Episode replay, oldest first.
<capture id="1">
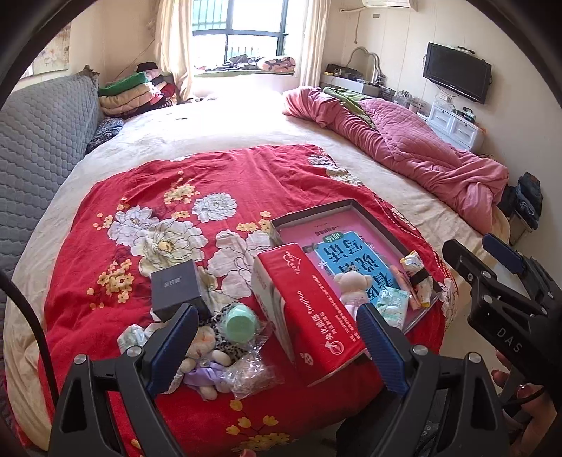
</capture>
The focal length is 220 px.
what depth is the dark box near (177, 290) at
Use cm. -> 26.8
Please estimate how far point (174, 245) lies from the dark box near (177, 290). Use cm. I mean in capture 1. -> 15.9
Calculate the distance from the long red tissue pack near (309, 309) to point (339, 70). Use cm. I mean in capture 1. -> 351.0
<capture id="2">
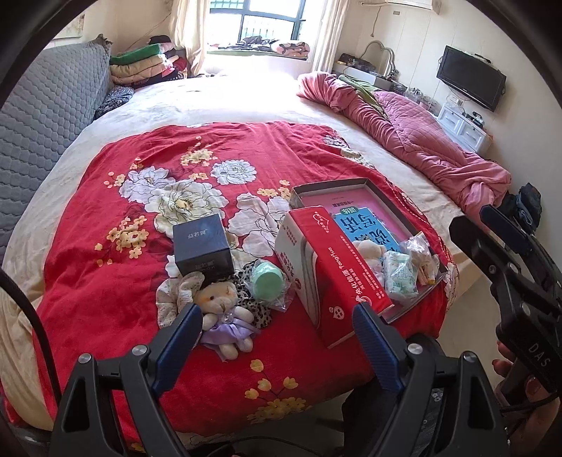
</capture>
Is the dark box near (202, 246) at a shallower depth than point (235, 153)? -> Yes
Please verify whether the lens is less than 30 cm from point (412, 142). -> No
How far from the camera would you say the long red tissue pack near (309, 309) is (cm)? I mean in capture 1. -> 23.9
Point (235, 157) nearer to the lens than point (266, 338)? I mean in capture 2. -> No
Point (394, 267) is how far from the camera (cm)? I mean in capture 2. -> 30.3
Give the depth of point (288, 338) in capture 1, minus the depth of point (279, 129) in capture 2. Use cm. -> -40.4
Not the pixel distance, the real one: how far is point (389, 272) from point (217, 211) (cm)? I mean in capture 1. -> 39.1
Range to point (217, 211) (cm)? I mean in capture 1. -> 47.3
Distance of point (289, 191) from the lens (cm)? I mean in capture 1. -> 54.6
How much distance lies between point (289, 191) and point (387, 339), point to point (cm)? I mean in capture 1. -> 50.2
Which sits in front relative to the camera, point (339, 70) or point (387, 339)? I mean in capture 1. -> point (387, 339)
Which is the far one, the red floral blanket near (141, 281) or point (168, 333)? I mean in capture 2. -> red floral blanket near (141, 281)
